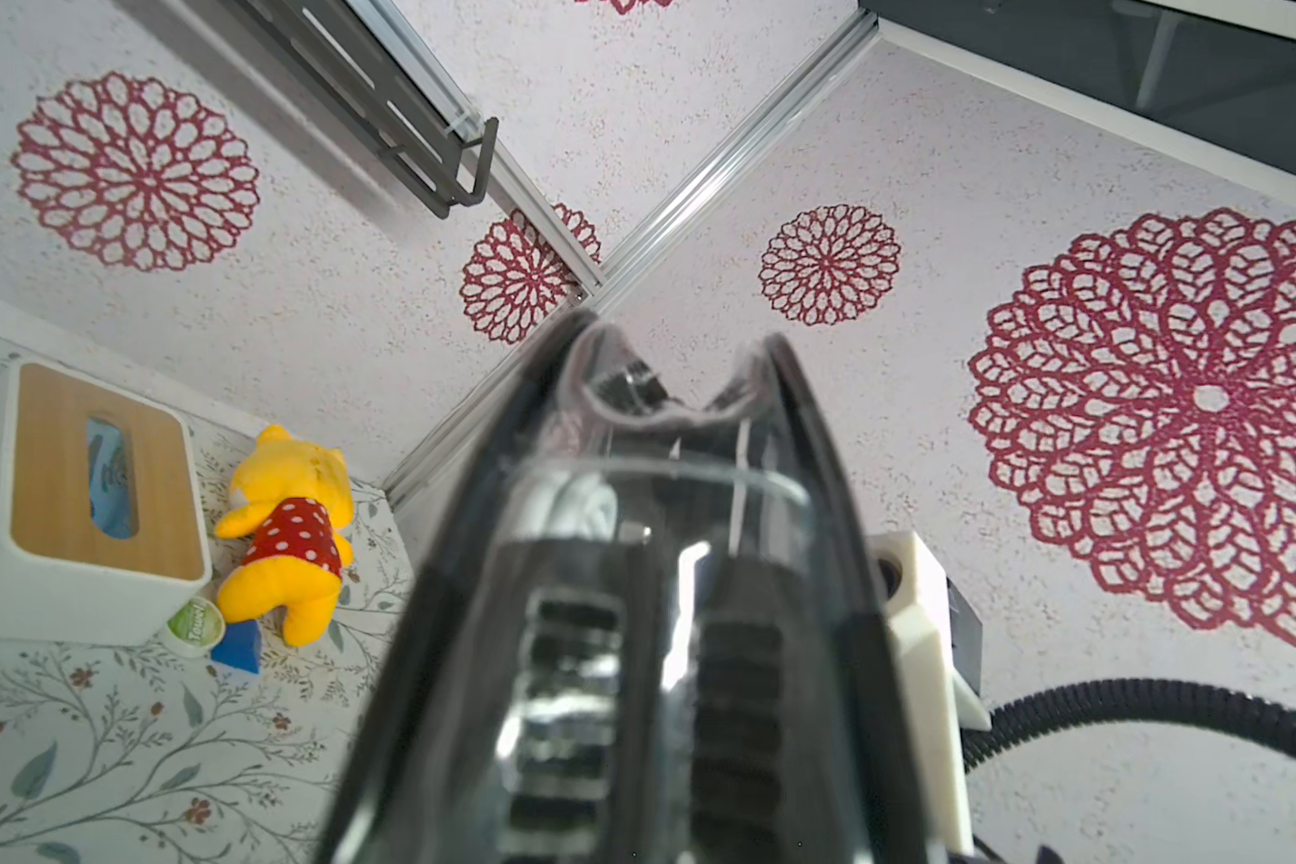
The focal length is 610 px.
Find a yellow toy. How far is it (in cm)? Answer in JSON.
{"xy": [294, 505], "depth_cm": 55.7}
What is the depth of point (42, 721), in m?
0.342
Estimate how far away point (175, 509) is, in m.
0.455
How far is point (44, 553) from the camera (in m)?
0.354
